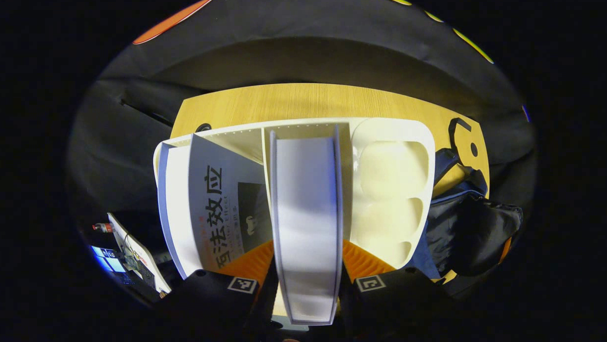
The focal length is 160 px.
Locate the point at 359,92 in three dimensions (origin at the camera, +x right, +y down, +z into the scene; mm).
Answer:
(134, -218, 318)

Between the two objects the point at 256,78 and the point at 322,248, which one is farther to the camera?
the point at 256,78

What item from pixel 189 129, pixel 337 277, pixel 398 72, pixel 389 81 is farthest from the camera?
pixel 189 129

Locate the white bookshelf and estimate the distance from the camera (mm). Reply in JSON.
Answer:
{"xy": [394, 192], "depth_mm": 133}

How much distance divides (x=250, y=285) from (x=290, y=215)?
0.178 ft

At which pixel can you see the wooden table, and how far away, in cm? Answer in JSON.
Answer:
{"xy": [305, 100], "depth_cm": 32.3}

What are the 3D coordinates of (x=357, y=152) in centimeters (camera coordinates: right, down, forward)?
(4.6, -1.8, 12.6)

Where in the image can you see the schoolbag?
(473, 226)

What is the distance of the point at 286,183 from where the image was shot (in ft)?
0.30

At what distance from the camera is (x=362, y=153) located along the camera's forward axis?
5.06 inches

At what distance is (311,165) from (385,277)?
8.9 cm

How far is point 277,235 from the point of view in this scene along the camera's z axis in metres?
0.09

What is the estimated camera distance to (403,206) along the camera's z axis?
0.448 feet

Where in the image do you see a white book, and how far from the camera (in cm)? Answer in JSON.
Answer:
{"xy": [305, 216], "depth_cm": 8.9}

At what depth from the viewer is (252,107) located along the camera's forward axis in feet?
1.08

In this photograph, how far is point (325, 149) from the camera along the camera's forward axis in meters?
0.09

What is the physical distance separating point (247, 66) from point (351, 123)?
1.021ft

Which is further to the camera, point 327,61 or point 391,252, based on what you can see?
point 327,61

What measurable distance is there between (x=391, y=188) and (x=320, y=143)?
0.09 metres

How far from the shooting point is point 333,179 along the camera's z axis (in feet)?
0.30

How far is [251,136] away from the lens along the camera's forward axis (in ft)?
0.48
